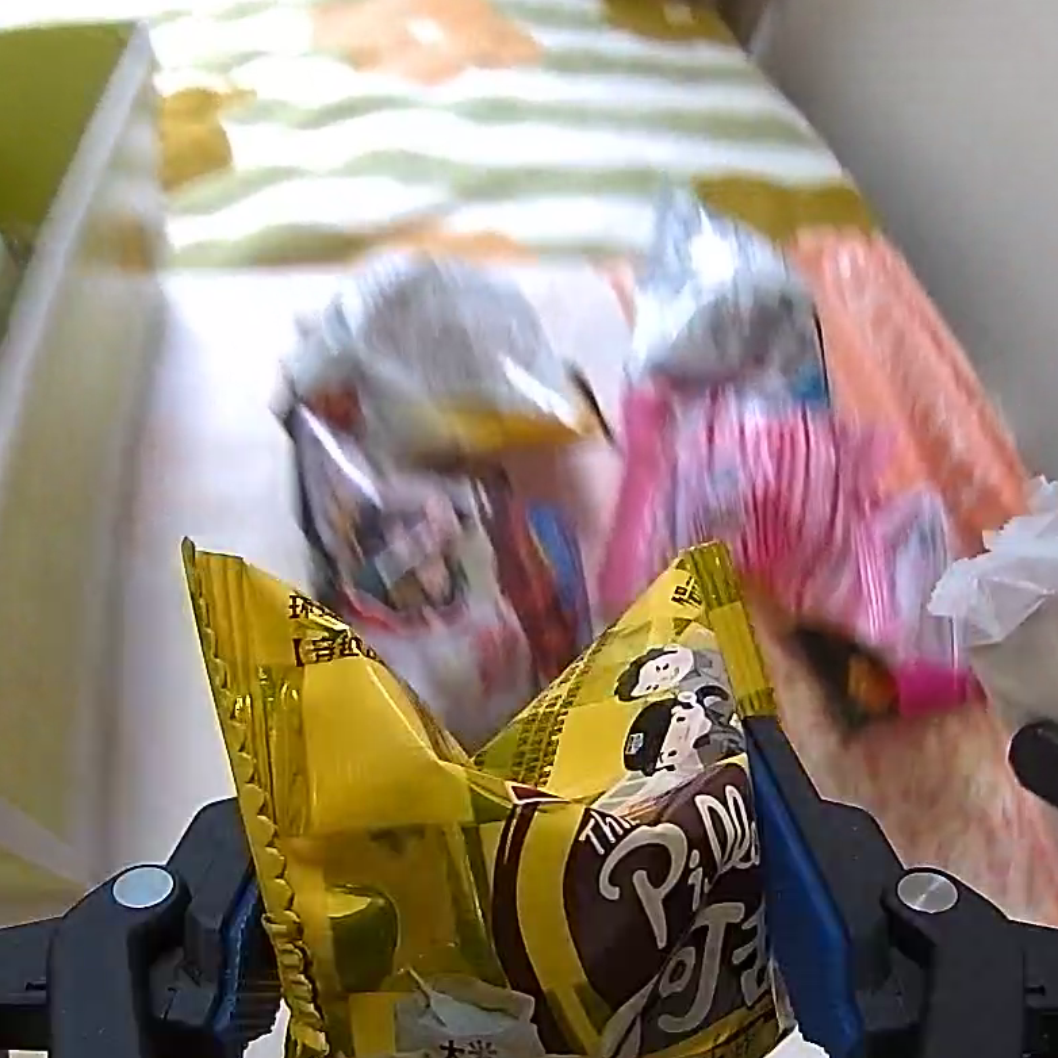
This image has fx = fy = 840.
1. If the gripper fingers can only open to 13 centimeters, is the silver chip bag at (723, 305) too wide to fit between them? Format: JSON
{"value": false}
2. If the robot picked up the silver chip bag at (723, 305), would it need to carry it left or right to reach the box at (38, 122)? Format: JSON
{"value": "left"}
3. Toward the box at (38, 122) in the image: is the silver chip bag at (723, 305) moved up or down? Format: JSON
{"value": "up"}
